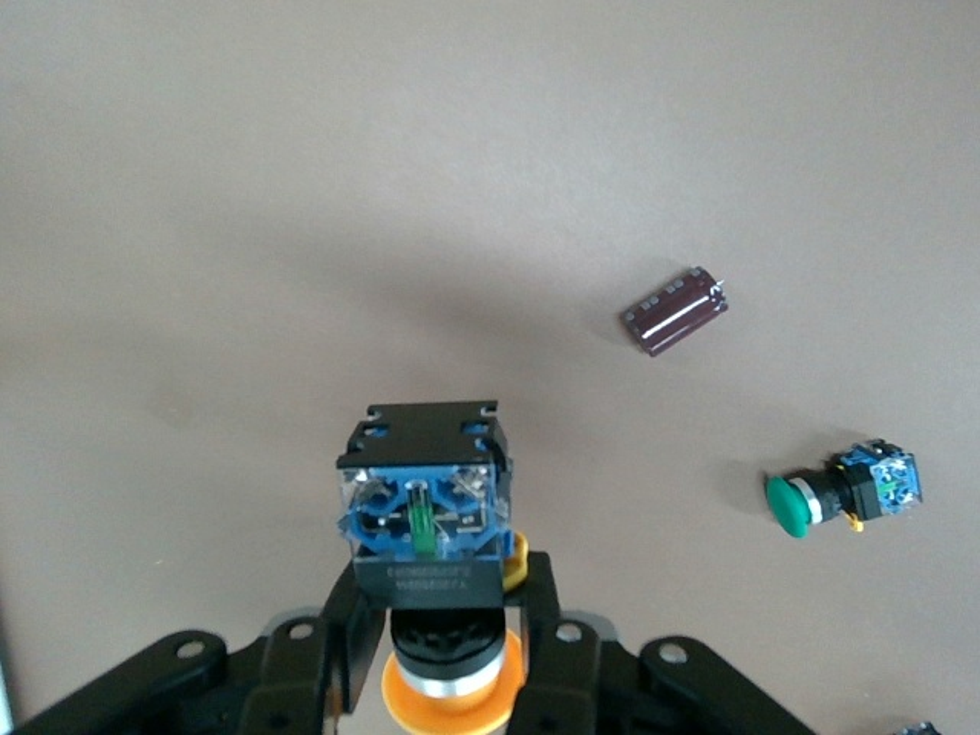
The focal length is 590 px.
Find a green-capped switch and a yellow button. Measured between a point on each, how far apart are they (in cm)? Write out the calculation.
Green-capped switch: at (841, 489), depth ≈ 35.2 cm
Yellow button: at (420, 506), depth ≈ 12.6 cm
Gap across the image ≈ 22.8 cm
Depth gap = 35.2 - 12.6 = 22.6 cm
Total distance = √(gap across the image² + depth gap²) = √(22.8² + 22.6²) = 32.1 cm
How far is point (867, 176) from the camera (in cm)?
33.2
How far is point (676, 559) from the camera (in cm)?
39.0
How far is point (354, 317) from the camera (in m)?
0.361
